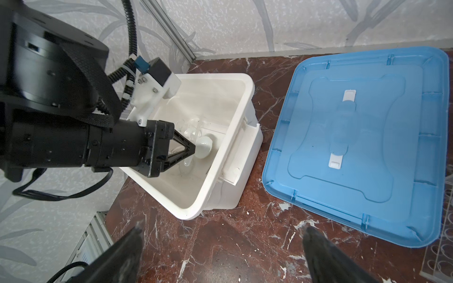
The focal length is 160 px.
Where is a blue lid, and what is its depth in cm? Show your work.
Location: (376, 133)
Opposite edges: (349, 226), (363, 52)
Apparent size = sqrt((363 - 349)^2 + (226 - 52)^2) = 175 px
Actual size: about 33.8 cm
Distance from the camera = focal length * actual size / apparent size = 160 * 33.8 / 175 = 30.9 cm
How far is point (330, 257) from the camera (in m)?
0.070
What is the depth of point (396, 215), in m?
0.238
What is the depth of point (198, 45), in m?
0.672
